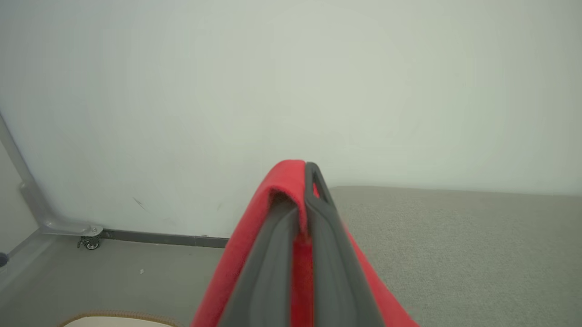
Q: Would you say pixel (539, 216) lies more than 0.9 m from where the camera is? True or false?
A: False
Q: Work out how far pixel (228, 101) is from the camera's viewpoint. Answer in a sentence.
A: From the viewpoint of this photo, pixel (228, 101) is 0.513 m away.
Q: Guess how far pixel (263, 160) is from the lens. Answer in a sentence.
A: Pixel (263, 160) has a depth from the camera of 0.582 m.
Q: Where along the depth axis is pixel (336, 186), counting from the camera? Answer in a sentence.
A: In camera coordinates, pixel (336, 186) has a depth of 0.547 m.
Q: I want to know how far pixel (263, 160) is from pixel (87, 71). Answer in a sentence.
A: The segment joining pixel (263, 160) and pixel (87, 71) has a length of 0.449 m.
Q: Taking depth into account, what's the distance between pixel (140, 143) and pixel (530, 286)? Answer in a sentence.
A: Pixel (530, 286) lies at a distance from pixel (140, 143) of about 0.804 m.
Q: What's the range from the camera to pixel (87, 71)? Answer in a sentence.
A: Measured from the camera, pixel (87, 71) is 0.501 m away.
